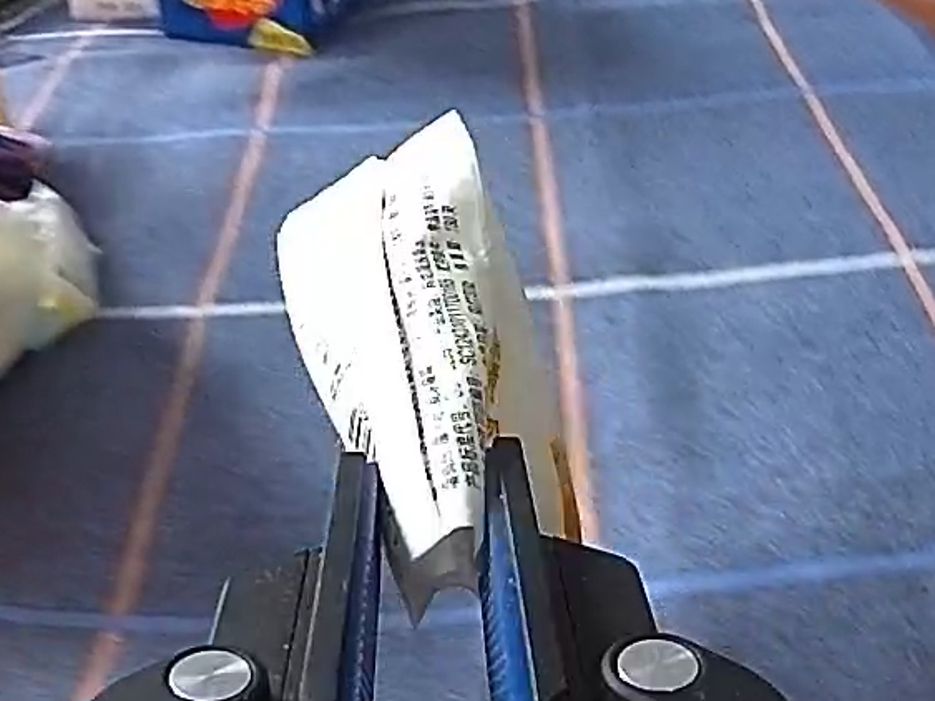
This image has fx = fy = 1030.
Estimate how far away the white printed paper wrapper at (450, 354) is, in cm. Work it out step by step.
Actual size ≈ 2.9 cm
Endpoints: (319, 399), (532, 327)
Size in the image = sqrt((532 - 319)^2 + (399 - 327)^2) = 225 px
Distance from the camera = focal length * actual size / size in the image = 1030 * 2.9 / 225 = 13.3 cm
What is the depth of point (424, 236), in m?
0.136
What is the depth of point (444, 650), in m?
0.161
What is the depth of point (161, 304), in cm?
25.2
